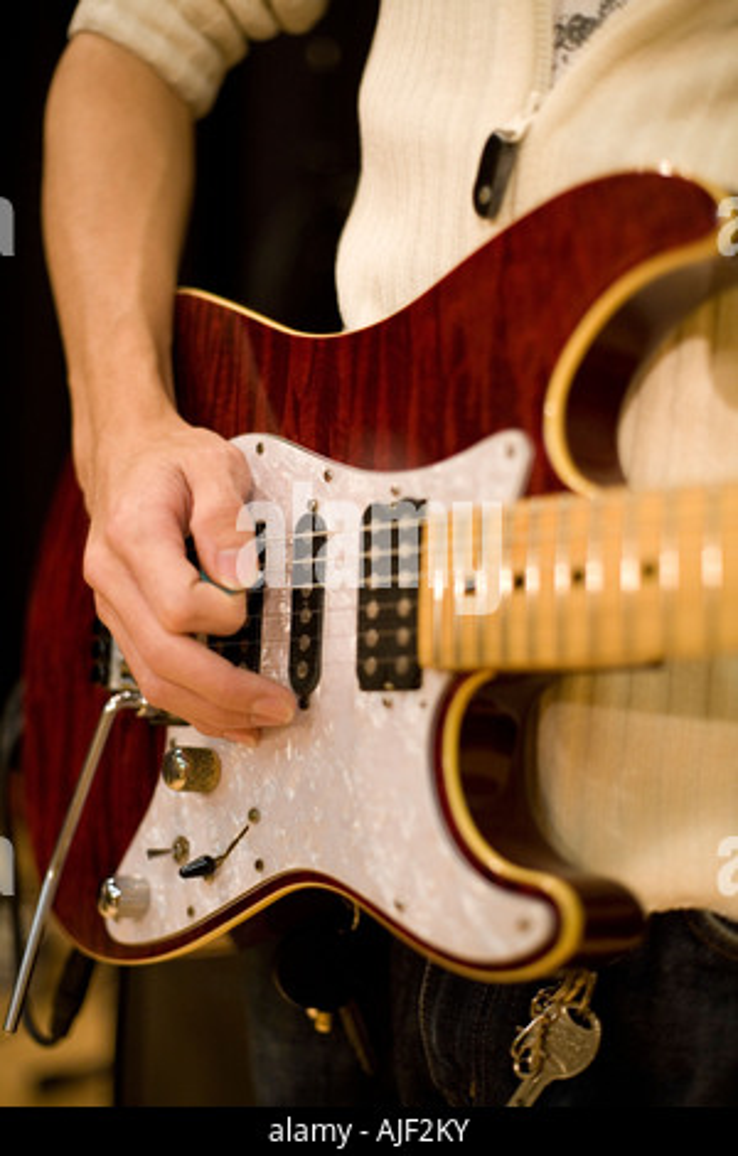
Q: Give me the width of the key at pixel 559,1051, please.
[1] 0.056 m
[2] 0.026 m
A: 2
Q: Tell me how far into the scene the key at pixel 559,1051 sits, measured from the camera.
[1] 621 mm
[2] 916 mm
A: 1
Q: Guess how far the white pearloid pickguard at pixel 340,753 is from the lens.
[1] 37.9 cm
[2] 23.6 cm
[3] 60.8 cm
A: 3
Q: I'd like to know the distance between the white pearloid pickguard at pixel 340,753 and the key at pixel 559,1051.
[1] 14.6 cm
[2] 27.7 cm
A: 1
